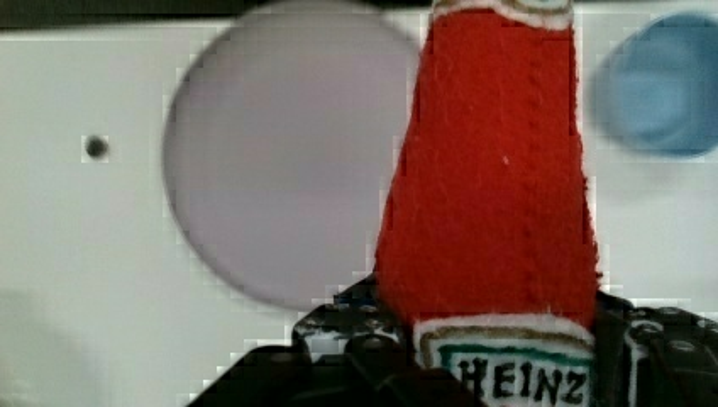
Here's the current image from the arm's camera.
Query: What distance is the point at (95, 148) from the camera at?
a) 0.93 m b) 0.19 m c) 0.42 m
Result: c
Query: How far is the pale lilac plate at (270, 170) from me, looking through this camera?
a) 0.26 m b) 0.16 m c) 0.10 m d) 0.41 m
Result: d
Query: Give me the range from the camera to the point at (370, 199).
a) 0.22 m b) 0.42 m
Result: b
